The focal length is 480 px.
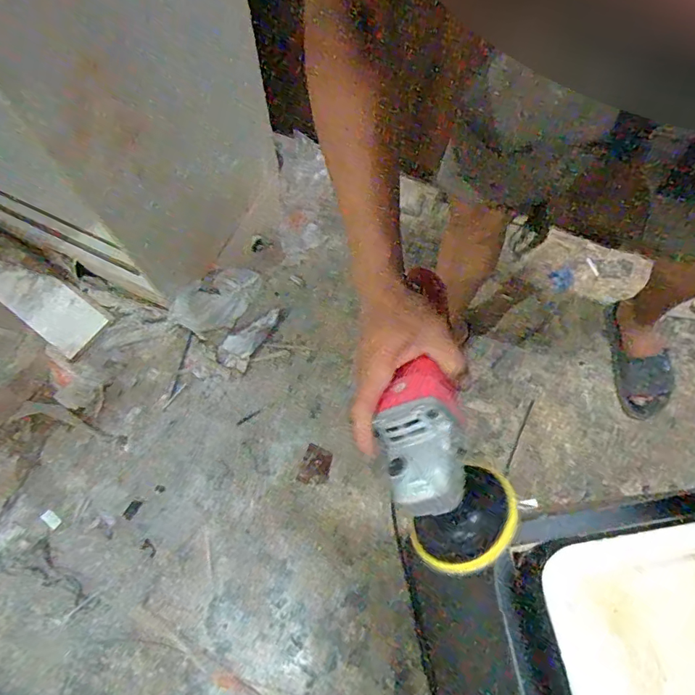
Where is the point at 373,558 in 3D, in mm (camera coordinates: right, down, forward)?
(52, 416, 953)

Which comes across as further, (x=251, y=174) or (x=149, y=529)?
(x=251, y=174)

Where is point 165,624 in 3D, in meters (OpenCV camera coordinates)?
(-0.341, 0.519, 0.909)

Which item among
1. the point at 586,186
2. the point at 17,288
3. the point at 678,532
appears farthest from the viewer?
the point at 17,288

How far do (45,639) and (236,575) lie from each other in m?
0.365

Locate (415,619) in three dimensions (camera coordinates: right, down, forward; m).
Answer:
(0.128, 0.512, 0.911)

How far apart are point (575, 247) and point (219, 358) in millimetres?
879

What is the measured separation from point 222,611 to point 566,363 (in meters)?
0.880

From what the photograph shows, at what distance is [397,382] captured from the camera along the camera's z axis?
1.325ft

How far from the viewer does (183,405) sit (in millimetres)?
1053

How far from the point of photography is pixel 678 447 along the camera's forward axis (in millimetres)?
1026

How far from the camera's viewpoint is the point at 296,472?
1015 millimetres

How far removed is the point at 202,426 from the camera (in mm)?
1043

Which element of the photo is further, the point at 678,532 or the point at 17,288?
the point at 17,288

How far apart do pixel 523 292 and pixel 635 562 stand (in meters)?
0.885

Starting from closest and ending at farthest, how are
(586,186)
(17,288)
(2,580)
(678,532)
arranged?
1. (678,532)
2. (586,186)
3. (2,580)
4. (17,288)

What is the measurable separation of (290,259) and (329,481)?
52.3cm

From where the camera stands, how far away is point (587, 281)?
115.3 centimetres

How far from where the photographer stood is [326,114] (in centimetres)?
44.0

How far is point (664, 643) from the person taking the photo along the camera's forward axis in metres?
0.320

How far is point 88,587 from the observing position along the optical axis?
3.043 ft

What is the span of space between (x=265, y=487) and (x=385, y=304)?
1.579 ft

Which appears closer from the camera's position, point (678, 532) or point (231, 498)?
point (678, 532)
